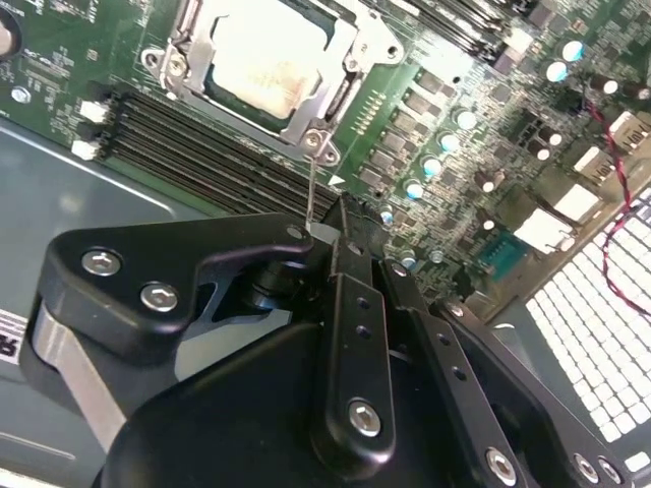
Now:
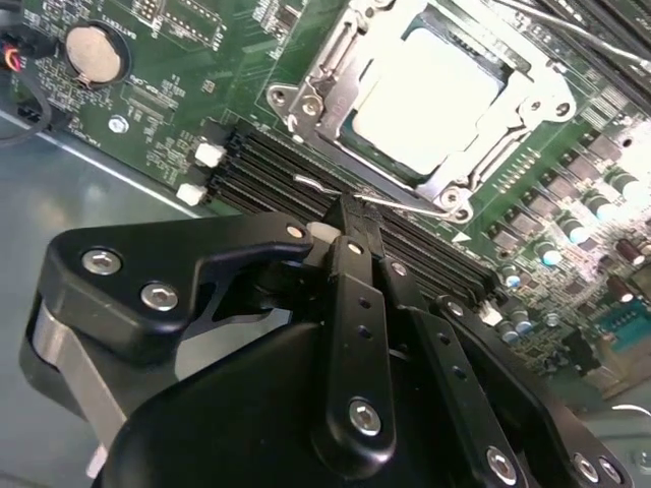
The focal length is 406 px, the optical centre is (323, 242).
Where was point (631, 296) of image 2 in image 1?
[492, 224]
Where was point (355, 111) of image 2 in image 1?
[213, 65]
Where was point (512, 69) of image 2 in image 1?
[335, 18]
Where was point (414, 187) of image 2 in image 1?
[279, 133]
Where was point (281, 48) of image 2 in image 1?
[146, 16]
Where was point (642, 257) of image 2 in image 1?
[491, 184]
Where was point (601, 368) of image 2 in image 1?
[477, 294]
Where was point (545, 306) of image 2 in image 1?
[428, 244]
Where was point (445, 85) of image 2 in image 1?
[282, 36]
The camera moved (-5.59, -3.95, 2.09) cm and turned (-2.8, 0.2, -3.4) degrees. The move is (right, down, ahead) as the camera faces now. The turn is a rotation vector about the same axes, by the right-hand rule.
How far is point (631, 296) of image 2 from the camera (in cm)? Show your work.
Same point in image 1: (492, 224)
Lens distortion: small
Without the rotation = (492, 224) rotated by (2.8, -0.2, 3.4) degrees = (492, 214)
Shift in x = 492 - 631 = -139 px
Pixels from centre = 492 - 323 = 169 px
Depth = (focal length * move right - pixels from centre * move ahead) / shift = (406 * (-5.59) - 169 * 2.09) / (-139) = (-2269.54 - 353.21) / (-139) = -2622.75 / (-139) = 18.9 cm
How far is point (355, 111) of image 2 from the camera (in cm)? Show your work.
Same point in image 1: (213, 65)
Lens distortion: small
Without the rotation = (213, 65) rotated by (2.8, -0.2, 3.4) degrees = (220, 34)
Shift in x = 220 - 355 = -135 px
Pixels from centre = 220 - 323 = -103 px
Depth = (focal length * move right - pixels from centre * move ahead) / shift = (406 * (-5.59) - (-103) * 2.09) / (-135) = (-2269.54 - (-215.27)) / (-135) = -2054.27 / (-135) = 15.2 cm
